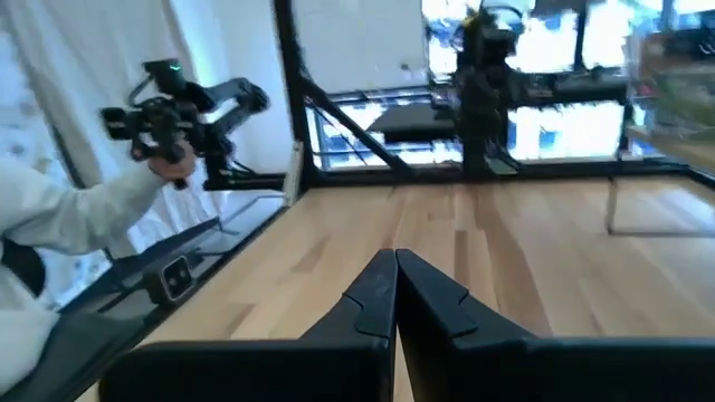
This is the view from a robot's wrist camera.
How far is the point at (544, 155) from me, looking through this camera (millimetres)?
about 773 mm
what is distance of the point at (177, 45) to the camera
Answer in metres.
about 2.293 m
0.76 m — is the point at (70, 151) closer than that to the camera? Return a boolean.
false
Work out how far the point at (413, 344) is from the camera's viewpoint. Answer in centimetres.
about 8.2 cm
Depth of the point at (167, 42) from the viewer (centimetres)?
about 222.2 cm
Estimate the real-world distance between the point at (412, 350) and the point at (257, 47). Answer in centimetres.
about 293.4 cm
